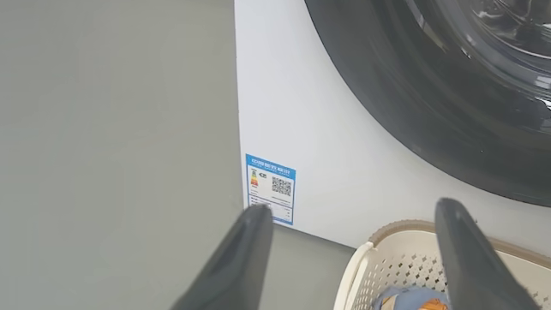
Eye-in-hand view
quick check: the spot at (329,42) or the blue label at (271,189) closer to cam?

The spot at (329,42).

Find the distance between the spot at (104,276) and the camera.

Around 57.3cm.

Give me the depth of the spot at (471,157).

Around 37.2cm.

For my depth test, please say which of the spot at (396,184) and the spot at (86,128) is the farther object.

The spot at (86,128).

Find the distance between the spot at (479,115) and the camera.

Around 35.4cm.

Looking at this photo, what's the depth of the spot at (170,102)?

Around 86.4cm.

What's the distance between the spot at (170,102) and the blue label at (271,189)?

Around 38.4cm.

